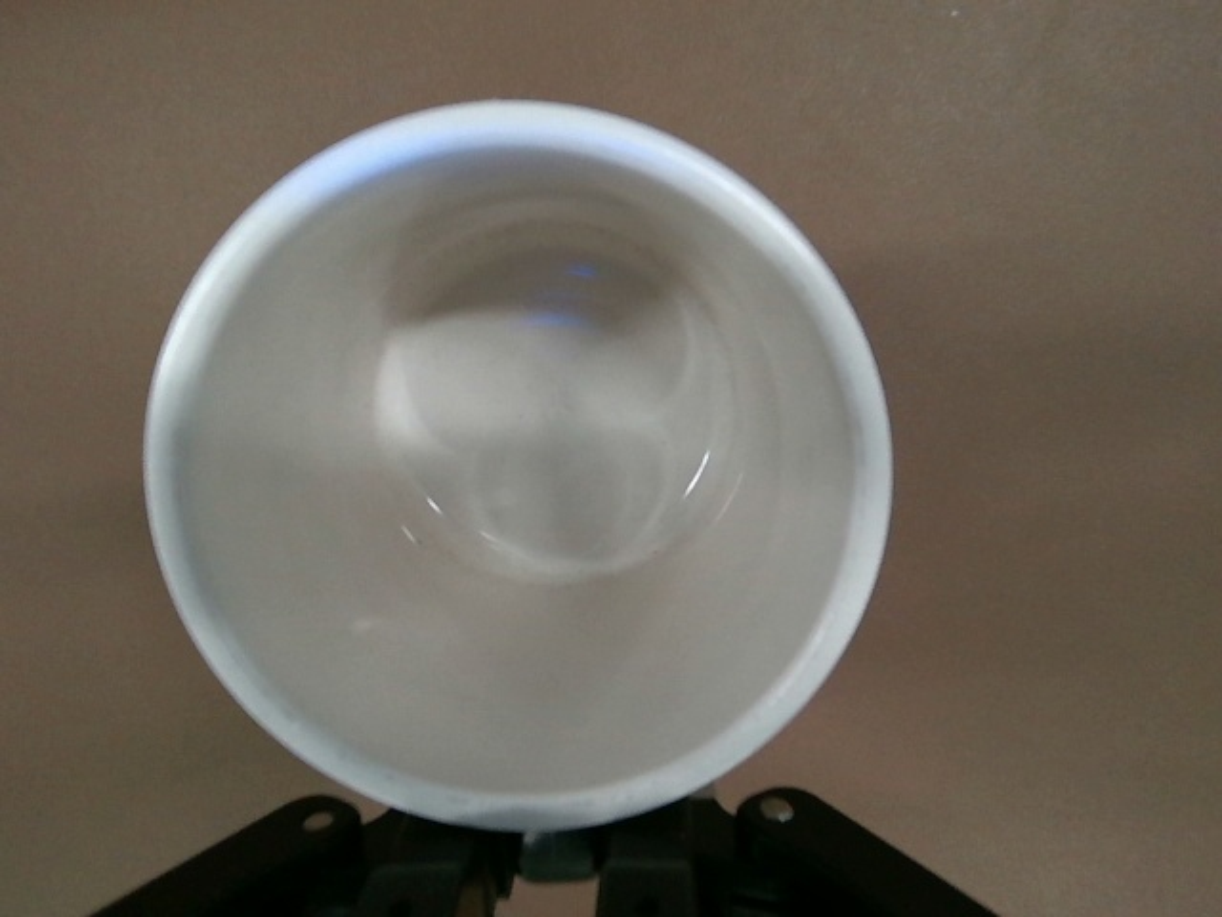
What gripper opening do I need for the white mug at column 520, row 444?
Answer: 0.103 m.
